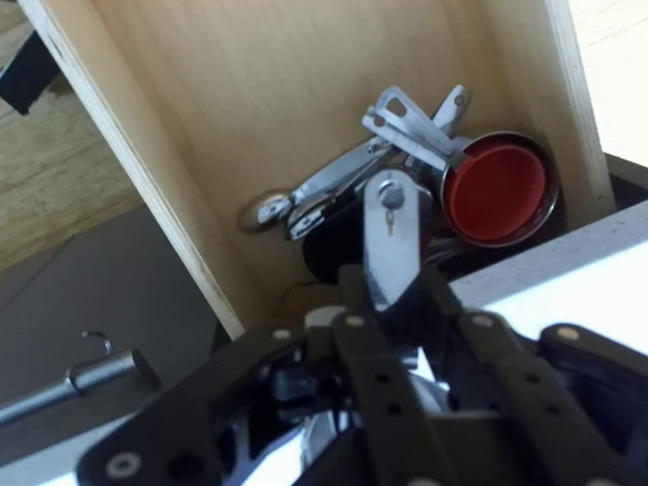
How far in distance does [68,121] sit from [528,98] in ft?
3.314

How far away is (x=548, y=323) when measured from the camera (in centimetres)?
28.5

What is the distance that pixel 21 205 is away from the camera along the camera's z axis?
1132mm

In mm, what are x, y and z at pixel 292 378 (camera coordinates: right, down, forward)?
(-7, 31, 117)

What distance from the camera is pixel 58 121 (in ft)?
3.510

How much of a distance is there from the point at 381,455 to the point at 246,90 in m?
0.329

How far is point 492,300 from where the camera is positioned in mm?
279

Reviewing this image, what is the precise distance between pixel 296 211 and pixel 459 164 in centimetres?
12.4

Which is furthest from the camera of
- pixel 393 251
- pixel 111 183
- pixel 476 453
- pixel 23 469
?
pixel 111 183

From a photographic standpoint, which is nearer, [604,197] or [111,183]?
[604,197]

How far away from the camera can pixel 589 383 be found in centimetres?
11.7

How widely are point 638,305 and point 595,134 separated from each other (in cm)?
10.6

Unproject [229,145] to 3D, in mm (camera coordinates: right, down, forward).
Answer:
(-72, -74, 379)

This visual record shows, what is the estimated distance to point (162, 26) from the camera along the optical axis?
0.342 m

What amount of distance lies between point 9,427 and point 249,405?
0.375m

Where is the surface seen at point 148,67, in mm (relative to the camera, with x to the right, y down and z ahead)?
(-124, -124, 351)

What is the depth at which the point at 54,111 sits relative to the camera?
1061 millimetres

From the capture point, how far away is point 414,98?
38.1 centimetres

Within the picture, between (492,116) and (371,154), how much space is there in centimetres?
9.5

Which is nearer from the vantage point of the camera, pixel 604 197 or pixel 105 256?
pixel 604 197

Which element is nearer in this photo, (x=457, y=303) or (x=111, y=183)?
(x=457, y=303)

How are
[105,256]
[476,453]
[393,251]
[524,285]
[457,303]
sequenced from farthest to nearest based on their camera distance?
[105,256] > [524,285] > [393,251] > [457,303] > [476,453]

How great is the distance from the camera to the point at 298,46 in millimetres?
358
